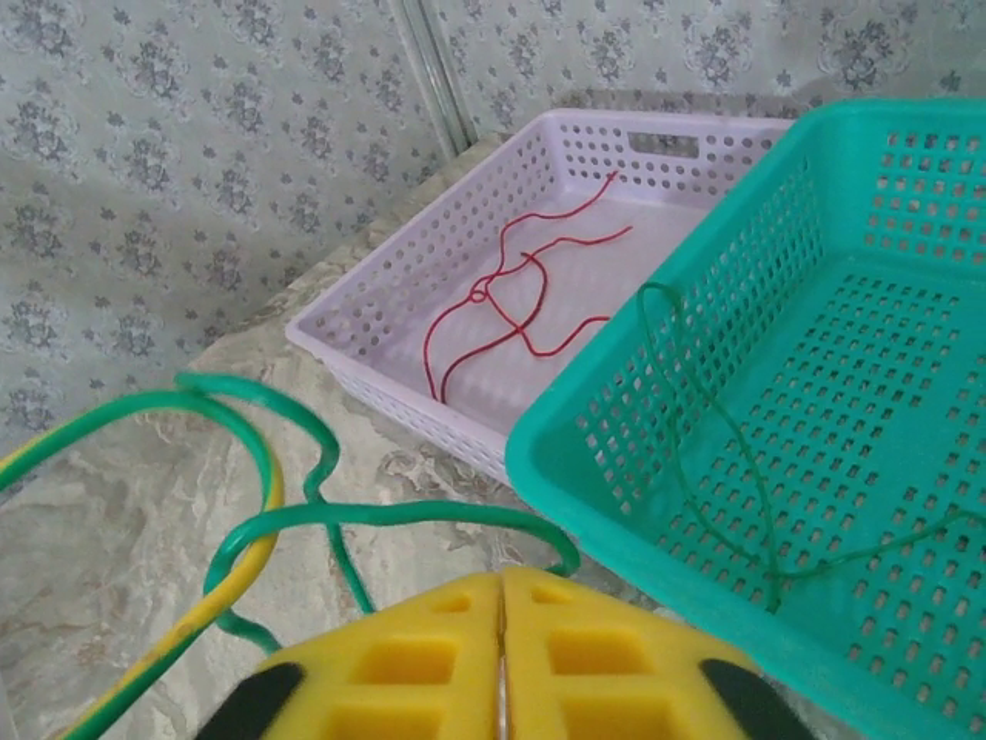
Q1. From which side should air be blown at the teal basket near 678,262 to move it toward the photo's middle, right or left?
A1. right

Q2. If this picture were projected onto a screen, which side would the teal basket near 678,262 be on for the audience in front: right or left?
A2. right

